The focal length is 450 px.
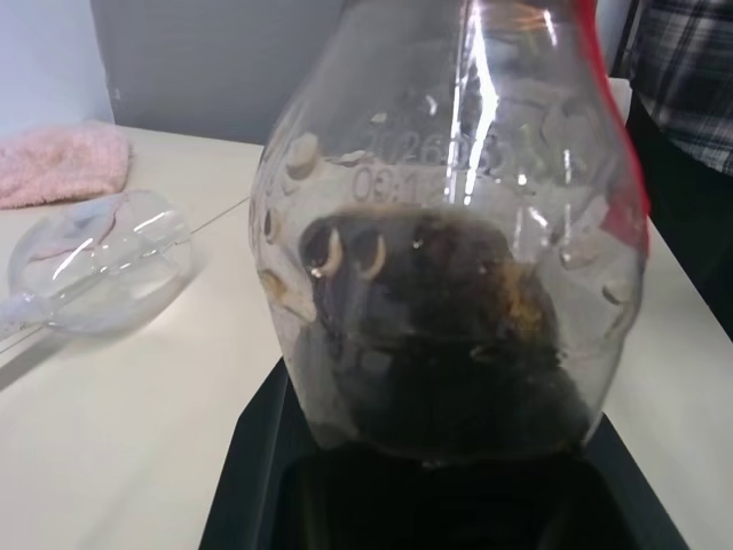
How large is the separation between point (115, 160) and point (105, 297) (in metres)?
0.288

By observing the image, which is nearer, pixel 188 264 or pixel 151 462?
pixel 151 462

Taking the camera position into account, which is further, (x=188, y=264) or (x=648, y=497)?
(x=188, y=264)

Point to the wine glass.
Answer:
(99,261)

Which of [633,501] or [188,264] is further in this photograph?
[188,264]

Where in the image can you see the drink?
[440,334]

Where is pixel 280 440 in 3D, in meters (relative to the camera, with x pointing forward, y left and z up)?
(0.063, 0.011, -0.022)

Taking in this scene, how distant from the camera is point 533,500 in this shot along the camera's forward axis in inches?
2.37

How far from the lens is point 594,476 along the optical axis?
6.0 centimetres

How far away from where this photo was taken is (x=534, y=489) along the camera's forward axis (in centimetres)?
6.1

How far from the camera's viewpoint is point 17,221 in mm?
397

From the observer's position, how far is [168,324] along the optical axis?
280 millimetres

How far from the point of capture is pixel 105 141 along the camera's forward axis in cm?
53.4

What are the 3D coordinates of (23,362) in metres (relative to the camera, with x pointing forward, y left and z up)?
(0.245, 0.185, -0.046)

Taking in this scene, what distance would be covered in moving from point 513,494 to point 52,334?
0.944 ft

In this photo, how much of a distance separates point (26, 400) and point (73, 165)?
0.337 m

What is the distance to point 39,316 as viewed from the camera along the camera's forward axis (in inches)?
9.76

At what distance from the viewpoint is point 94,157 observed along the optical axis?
1.635 ft

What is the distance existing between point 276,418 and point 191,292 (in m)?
0.265
